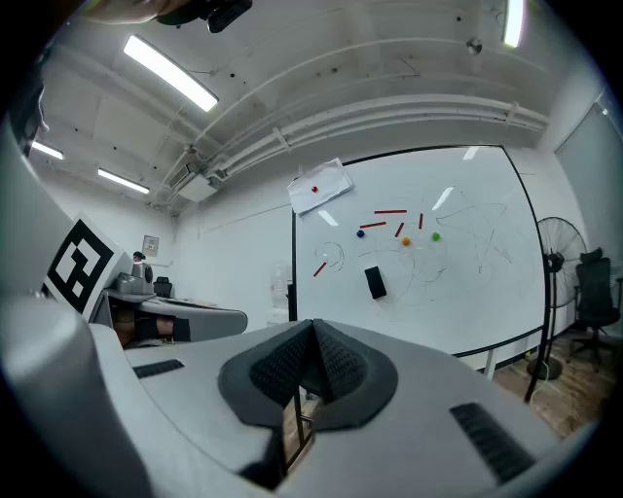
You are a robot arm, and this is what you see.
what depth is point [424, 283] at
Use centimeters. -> 44.7 centimeters
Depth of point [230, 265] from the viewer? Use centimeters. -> 218.3 centimeters
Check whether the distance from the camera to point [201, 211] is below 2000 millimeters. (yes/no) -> no
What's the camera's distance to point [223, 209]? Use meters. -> 2.606 meters
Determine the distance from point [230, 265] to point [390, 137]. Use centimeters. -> 286.8 centimeters
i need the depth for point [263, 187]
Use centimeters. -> 218.3 centimeters
